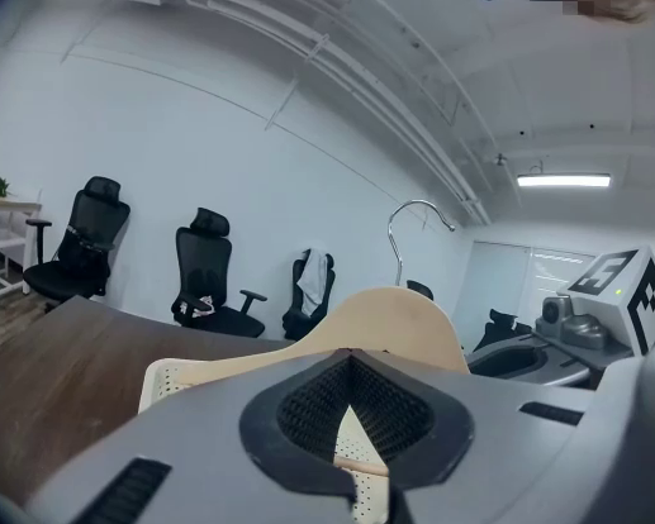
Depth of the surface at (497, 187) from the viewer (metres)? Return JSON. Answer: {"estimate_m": 2.841}
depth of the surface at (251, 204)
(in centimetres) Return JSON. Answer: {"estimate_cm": 164.0}
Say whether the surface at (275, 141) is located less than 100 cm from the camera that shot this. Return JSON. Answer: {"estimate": false}
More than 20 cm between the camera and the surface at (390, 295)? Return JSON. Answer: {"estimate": false}
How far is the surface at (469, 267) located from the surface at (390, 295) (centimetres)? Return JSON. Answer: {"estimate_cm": 396.4}
